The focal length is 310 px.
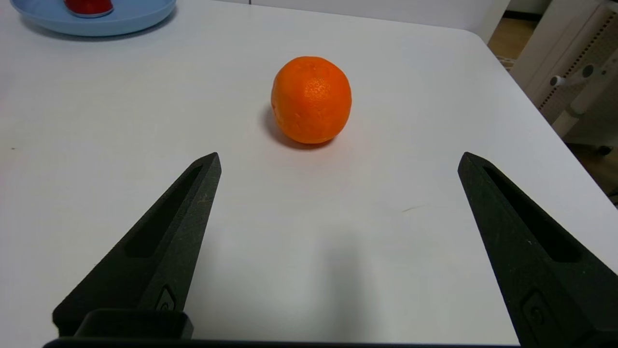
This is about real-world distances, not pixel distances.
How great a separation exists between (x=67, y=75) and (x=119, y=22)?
0.331 feet

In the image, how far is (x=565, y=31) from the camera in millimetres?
1208

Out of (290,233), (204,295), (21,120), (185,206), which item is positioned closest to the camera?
(185,206)

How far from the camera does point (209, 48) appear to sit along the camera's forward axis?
0.419 metres

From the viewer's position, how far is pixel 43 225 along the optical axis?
0.219 meters

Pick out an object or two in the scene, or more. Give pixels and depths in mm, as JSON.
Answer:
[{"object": "orange", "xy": [311, 99], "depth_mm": 256}]

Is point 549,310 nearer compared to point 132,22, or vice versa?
point 549,310

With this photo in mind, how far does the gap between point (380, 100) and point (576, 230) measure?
227 millimetres

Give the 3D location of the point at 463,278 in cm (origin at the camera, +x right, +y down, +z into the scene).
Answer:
(10.9, 7.4, 22.5)

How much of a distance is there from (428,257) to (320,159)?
0.409 ft

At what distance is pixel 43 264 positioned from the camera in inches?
7.91

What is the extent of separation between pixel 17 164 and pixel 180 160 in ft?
0.418

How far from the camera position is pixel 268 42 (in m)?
0.448

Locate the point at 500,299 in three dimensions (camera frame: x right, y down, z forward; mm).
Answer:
(132, 86, 216)

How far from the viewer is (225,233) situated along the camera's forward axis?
230mm

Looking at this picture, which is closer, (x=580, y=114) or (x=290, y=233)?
(x=290, y=233)

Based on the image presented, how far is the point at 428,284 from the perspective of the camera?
0.219 m

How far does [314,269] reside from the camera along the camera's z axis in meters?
0.218
